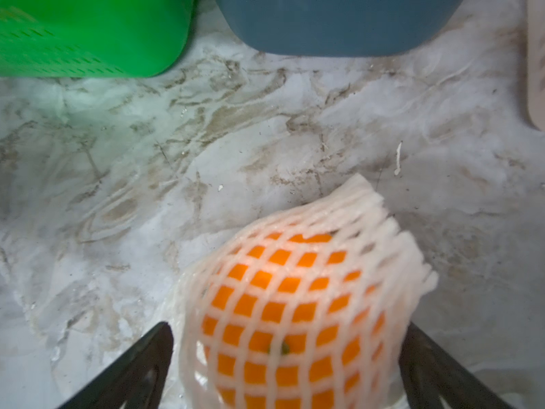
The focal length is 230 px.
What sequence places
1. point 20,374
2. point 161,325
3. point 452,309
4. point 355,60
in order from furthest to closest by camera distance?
point 20,374 > point 355,60 > point 452,309 > point 161,325

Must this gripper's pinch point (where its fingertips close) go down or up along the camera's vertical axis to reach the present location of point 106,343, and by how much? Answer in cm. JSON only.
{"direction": "down", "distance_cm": 3.4}

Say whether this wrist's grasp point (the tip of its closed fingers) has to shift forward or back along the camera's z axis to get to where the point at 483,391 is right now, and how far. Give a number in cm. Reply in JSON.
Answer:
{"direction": "back", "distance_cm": 3.7}

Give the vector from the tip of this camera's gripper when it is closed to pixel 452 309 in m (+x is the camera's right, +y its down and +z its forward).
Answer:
(0.090, 0.002, 0.021)

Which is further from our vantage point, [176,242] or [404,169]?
[176,242]

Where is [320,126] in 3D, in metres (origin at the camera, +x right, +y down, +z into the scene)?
(0.031, -0.046, 0.143)

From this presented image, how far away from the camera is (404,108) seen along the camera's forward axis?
13.4cm

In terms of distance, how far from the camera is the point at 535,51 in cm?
11.4

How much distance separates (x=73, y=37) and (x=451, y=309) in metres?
0.23

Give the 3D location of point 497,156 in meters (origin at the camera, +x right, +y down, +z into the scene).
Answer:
(0.125, -0.025, 0.120)

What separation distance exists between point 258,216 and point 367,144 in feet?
0.26

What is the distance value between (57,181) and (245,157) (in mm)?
146

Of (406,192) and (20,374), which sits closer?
(406,192)

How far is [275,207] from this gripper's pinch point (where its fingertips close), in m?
0.07

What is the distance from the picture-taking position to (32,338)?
167mm

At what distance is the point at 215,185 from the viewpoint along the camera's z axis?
0.502 feet

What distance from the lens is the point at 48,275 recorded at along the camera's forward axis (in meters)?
0.17

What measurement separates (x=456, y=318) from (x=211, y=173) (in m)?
0.16

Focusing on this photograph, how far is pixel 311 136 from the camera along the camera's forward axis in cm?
14.4

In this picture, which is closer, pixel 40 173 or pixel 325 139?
pixel 325 139

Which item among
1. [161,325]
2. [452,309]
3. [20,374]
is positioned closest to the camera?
[161,325]

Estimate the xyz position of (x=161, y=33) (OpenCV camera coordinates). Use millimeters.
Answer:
(-67, -98, 144)

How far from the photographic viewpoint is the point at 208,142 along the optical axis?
15.8 cm

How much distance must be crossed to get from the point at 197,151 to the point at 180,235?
5.3cm

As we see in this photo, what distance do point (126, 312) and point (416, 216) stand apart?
0.19 m

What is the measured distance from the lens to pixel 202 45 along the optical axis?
168mm

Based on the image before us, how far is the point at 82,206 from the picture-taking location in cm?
17.2
